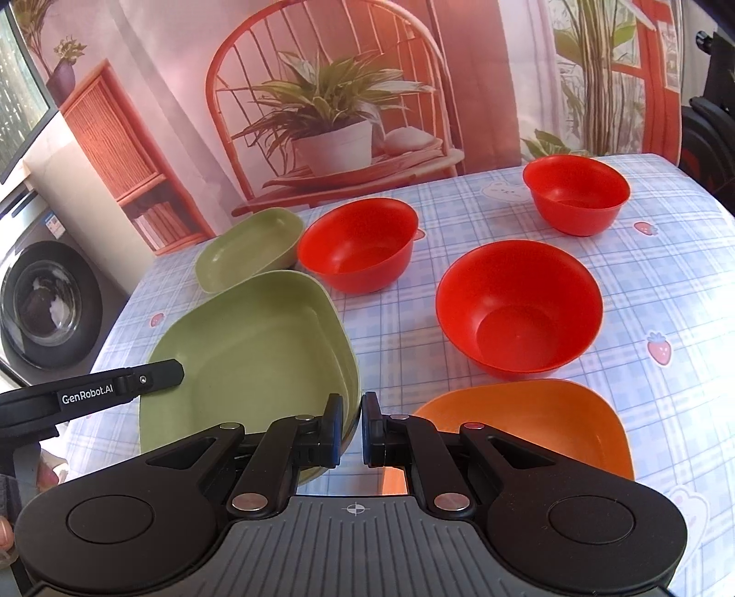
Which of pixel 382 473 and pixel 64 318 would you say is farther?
pixel 64 318

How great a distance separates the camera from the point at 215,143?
53.7 cm

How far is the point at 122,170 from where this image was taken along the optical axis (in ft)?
1.820

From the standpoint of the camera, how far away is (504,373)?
0.191 meters

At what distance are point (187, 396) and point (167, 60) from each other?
1.875 feet

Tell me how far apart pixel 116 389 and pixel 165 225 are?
659 mm

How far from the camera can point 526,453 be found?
0.071 meters

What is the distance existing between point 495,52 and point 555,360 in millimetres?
493

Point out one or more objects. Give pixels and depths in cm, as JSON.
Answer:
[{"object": "orange plate", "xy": [528, 423], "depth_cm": 18.3}]

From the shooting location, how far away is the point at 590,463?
0.151 m

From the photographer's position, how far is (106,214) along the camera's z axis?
39.18 inches

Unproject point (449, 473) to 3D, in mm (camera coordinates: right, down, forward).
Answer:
(21, 32, 65)

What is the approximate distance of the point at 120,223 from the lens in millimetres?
1029

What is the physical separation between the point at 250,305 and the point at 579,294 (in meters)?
0.223

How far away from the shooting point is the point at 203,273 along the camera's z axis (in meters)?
0.410

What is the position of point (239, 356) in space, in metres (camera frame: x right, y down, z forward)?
(-0.067, 0.021, 0.200)

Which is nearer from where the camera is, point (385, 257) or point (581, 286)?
point (581, 286)

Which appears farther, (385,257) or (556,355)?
(385,257)
